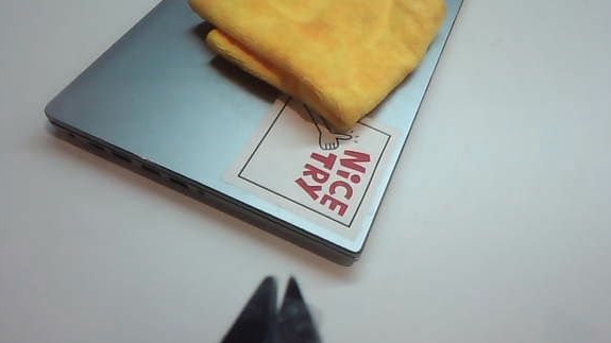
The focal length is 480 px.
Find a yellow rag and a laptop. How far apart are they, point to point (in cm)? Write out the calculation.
Yellow rag: at (324, 28), depth ≈ 36.5 cm
Laptop: at (139, 86), depth ≈ 34.2 cm
Gap in the image plane ≈ 13.8 cm
Depth gap = 36.5 - 34.2 = 2.3 cm
Straight-line distance = sqrt(gap in the image plane^2 + depth gap^2) = sqrt(13.8^2 + 2.3^2) = 14.0 cm
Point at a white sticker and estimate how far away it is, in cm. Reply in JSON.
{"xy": [319, 159], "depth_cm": 31.6}
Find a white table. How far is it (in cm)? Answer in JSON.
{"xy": [531, 199], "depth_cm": 33.4}
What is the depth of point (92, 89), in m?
0.336
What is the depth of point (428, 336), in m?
0.270
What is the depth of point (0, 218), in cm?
29.1
